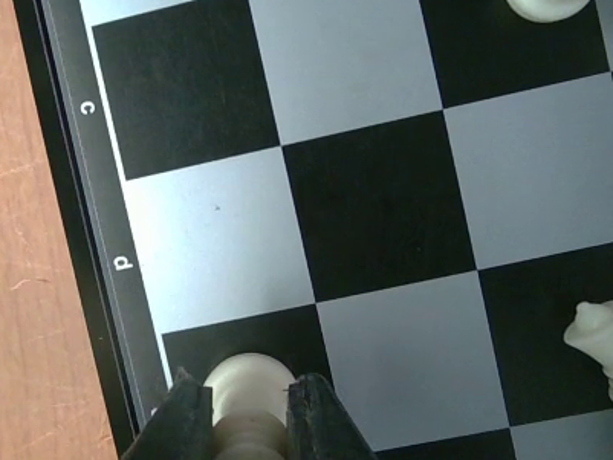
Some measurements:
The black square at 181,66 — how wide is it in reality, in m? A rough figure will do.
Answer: 0.03
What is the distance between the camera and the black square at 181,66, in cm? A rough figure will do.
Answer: 12
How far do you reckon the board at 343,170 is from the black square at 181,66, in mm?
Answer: 38
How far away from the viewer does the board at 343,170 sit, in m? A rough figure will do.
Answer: 0.12
